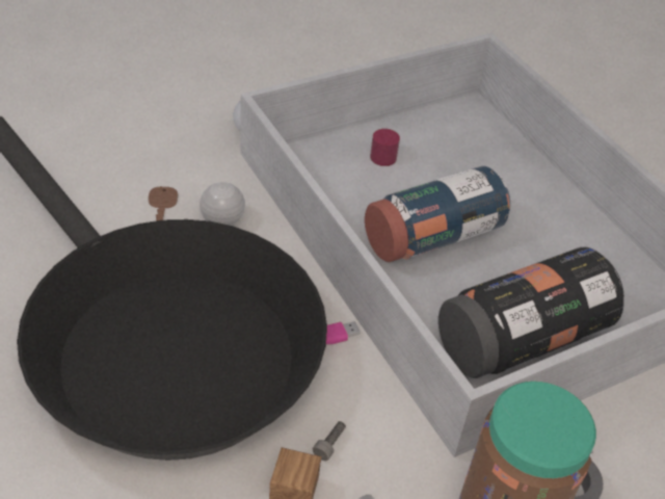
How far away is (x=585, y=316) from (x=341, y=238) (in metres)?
0.211

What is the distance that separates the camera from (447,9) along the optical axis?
118.7 cm

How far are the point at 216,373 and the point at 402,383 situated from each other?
0.152 metres

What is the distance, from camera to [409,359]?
73.1cm

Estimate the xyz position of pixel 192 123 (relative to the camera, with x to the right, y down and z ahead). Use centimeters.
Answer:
(-14.8, -13.4, 98.2)

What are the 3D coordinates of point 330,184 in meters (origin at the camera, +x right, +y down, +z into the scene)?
(-0.002, -0.065, 0.924)

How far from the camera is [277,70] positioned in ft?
3.488

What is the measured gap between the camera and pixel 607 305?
75.9cm

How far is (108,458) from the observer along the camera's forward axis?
689 mm

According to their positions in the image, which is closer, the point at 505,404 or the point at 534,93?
the point at 505,404

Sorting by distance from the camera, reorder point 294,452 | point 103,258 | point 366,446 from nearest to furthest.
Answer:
point 294,452
point 366,446
point 103,258

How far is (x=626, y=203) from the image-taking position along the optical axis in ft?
2.919

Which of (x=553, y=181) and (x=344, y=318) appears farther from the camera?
(x=553, y=181)

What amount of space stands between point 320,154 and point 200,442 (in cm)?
36.5

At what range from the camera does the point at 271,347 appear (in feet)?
2.525

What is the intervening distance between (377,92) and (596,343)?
15.49 inches

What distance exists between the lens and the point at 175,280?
81.5 cm
